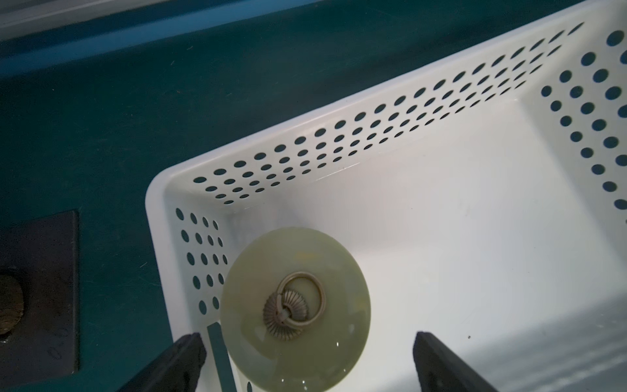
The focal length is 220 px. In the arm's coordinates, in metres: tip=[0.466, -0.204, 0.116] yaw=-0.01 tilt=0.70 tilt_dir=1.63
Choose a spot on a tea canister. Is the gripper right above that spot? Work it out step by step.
Tea canister: pixel (295, 305)
Spot straight below the gripper: (310, 332)
Gap right in the image ≈ -0.006 m
Gap up in the image ≈ 0.011 m
Image right, in the arm's axes = (cos(yaw), sin(yaw)) = (cos(-0.01), sin(-0.01)) = (1.000, -0.010)
Image up, in the arm's axes = (-sin(yaw), cos(yaw)) = (0.010, 1.000)
Move = gap right × image right + gap up × image up = -0.006 × (1.000, -0.010) + 0.011 × (0.010, 1.000) = (-0.006, 0.011) m
Goal = tip + move = (0.466, -0.204) + (-0.006, 0.011) = (0.460, -0.193) m
Distance to move = √((-0.006)² + 0.011²) = 0.013 m
Lined up (within 0.02 m)? 0.013 < 0.02, so yes
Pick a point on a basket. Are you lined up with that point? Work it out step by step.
Basket: pixel (339, 135)
Spot straight below the gripper: (310, 332)
Gap right in the image ≈ 0.021 m
Gap up in the image ≈ 0.114 m
Image right, in the arm's axes = (cos(yaw), sin(yaw)) = (cos(-0.01), sin(-0.01)) = (1.000, -0.010)
Image up, in the arm's axes = (-sin(yaw), cos(yaw)) = (0.010, 1.000)
Move = gap right × image right + gap up × image up = 0.021 × (1.000, -0.010) + 0.114 × (0.010, 1.000) = (0.022, 0.114) m
Goal = tip + move = (0.466, -0.204) + (0.022, 0.114) = (0.488, -0.090) m
Distance to move = √(0.022² + 0.114²) = 0.116 m
Lined up (within 0.02 m)? 0.116 ≥ 0.02, so no
